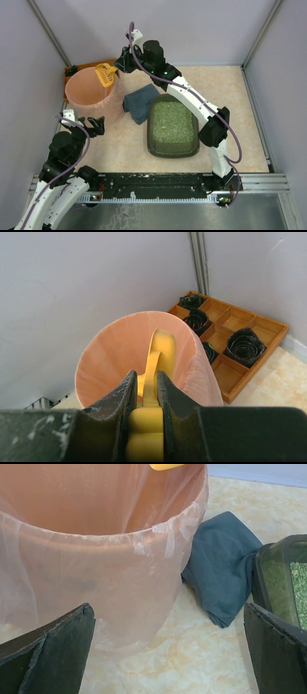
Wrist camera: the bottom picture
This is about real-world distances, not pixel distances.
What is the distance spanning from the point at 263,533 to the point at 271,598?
0.238m

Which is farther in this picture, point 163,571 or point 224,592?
point 224,592

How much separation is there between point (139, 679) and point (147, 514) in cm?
24.1

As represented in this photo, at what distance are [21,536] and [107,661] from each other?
0.249 meters

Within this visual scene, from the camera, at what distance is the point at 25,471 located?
1.030 feet

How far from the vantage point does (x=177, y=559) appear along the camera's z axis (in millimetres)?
239

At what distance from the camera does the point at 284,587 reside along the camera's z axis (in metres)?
0.393

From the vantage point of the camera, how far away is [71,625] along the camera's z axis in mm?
119

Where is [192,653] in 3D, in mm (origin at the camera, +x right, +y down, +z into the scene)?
(62, 120, 411)

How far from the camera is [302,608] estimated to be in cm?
46.8

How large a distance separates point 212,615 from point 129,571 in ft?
0.849

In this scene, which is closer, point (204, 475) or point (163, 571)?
point (163, 571)

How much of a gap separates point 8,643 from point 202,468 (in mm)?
248

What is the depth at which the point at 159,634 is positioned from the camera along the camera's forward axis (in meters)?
0.422

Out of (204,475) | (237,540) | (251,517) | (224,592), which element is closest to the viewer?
(204,475)

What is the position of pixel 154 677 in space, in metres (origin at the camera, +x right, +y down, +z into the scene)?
(0.002, 0.146, 0.384)

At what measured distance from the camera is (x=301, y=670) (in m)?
0.080

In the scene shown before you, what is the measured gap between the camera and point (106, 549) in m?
0.203

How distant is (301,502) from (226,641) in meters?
0.501

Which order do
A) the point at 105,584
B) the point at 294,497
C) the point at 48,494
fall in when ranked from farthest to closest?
the point at 294,497 → the point at 48,494 → the point at 105,584

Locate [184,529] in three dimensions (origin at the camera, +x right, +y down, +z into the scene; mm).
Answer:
(28, -44, 228)

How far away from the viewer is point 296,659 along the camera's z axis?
84 millimetres

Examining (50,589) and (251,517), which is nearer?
(50,589)
